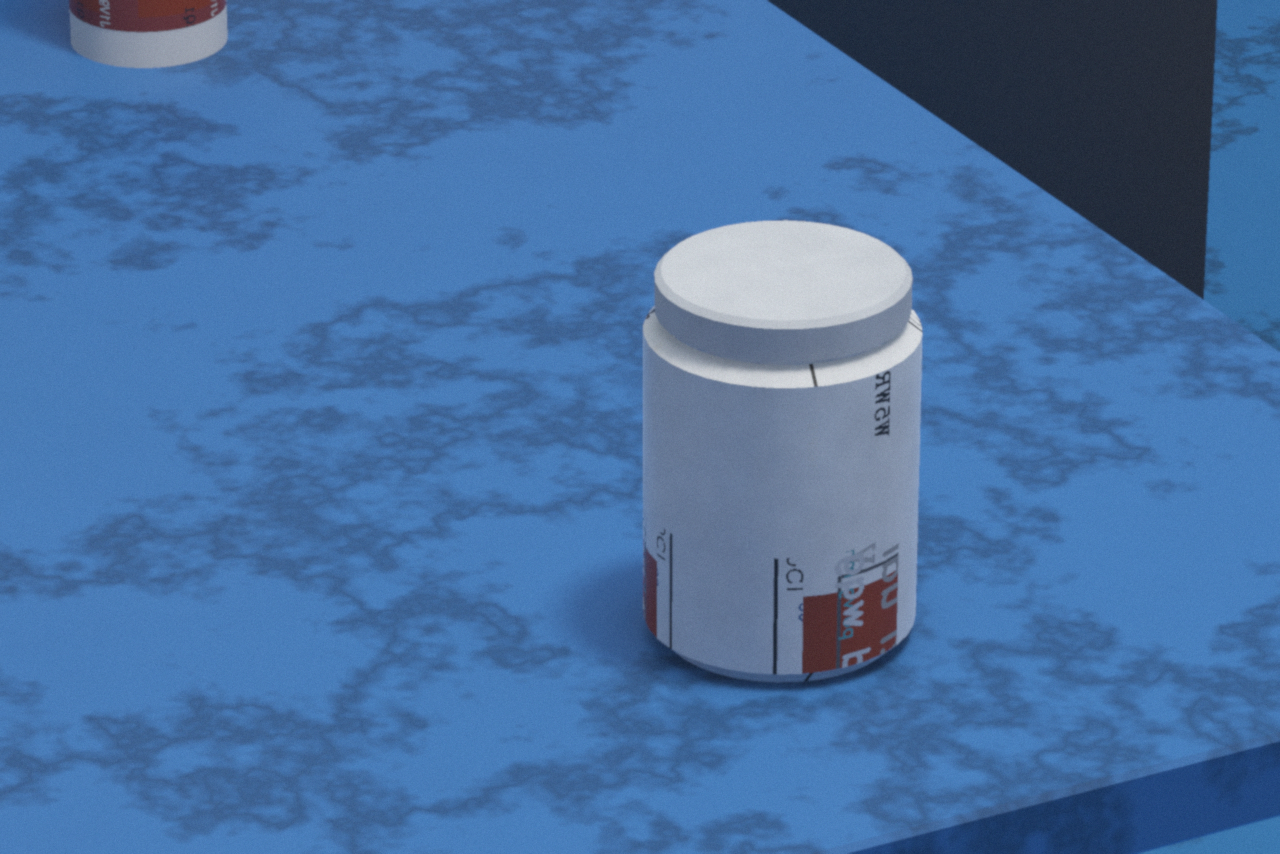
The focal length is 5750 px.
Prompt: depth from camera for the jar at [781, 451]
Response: 1.75 m

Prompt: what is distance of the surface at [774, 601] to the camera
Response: 1.77 m

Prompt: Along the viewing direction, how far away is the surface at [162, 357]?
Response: 2.01 m

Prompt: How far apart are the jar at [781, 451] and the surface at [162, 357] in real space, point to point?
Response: 0.33 m

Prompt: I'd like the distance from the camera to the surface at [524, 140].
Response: 2.18 m

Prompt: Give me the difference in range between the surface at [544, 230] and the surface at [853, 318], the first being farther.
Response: 0.37 m

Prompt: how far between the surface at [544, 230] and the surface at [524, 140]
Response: 0.09 m

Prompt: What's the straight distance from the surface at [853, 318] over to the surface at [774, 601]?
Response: 0.09 m

